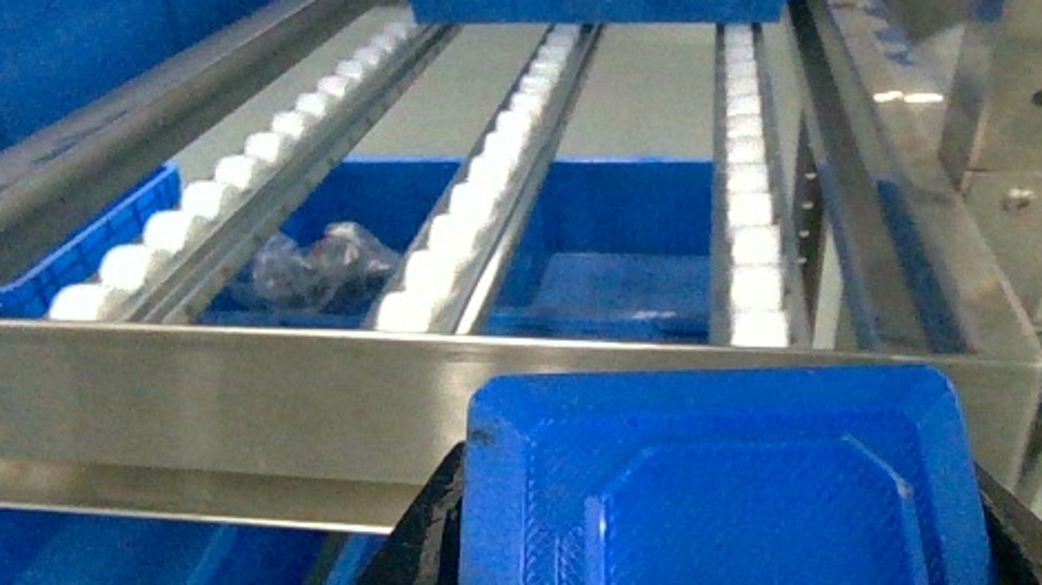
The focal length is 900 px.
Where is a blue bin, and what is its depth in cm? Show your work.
Pixel: (729, 572)
Edge pixels: (461, 576), (992, 576)
Apparent size = 992 - 461 = 531 px
Physical size ~ 4.4 cm
Depth = focal length * physical size / apparent size = 900 * 4.4 / 531 = 7.5 cm
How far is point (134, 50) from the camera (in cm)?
62.7
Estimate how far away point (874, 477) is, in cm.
7.2
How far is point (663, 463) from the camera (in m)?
0.07
